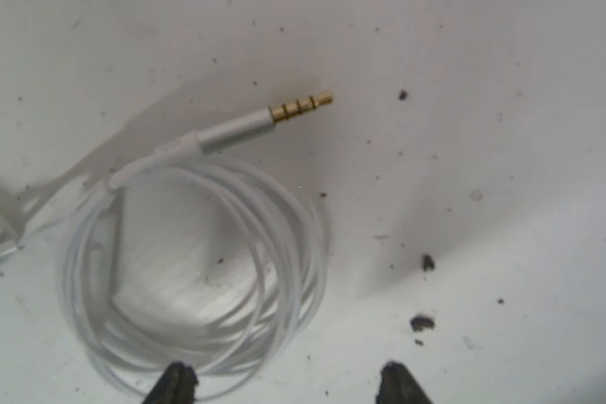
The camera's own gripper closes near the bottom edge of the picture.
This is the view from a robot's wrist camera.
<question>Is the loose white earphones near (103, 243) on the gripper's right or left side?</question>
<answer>Left.</answer>
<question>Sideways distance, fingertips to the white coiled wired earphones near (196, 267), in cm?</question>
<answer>Left by 2.3 cm.</answer>
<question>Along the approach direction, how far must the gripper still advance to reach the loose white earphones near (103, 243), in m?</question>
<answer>0.023 m.</answer>
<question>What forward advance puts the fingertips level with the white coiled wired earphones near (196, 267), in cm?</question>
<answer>2.3 cm.</answer>
